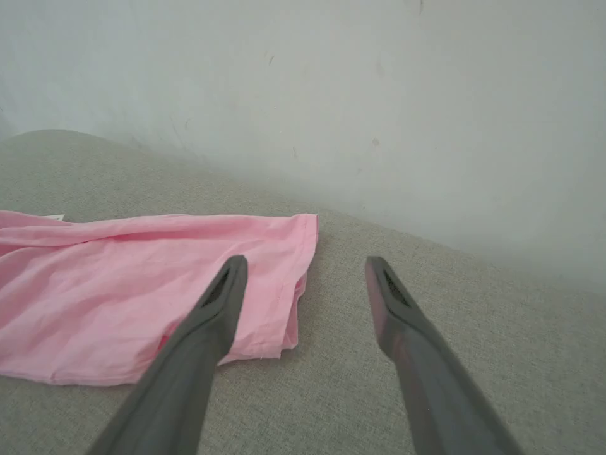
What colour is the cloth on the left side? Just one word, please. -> Pink
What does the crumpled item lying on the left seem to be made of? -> It seems to be made of soft, thin fabric.
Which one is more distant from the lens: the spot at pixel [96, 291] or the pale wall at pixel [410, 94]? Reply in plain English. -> In this photo, of the spot at pixel [96, 291] and the pale wall at pixel [410, 94], the more distant one is the pale wall.
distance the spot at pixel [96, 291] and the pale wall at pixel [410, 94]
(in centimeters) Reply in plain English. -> A straight line from the spot at pixel [96, 291] to the pale wall at pixel [410, 94] would be 37.0 cm long.
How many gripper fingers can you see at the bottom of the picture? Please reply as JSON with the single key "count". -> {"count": 2}
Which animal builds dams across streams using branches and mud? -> The beaver
